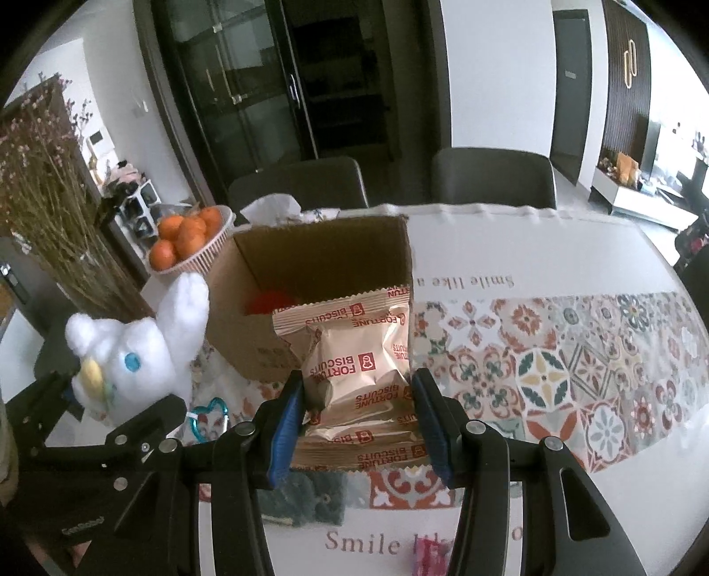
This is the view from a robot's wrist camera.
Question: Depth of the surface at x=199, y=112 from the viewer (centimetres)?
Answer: roughly 111.7 centimetres

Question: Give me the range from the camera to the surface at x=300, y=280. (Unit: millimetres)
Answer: roughly 397 millimetres

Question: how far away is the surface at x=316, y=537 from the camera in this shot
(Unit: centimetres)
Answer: roughly 22.0 centimetres

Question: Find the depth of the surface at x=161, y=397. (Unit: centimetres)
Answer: roughly 11.0 centimetres

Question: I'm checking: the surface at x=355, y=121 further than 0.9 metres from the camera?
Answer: yes

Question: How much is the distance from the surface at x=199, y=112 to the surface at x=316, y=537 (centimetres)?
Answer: roughly 189.7 centimetres

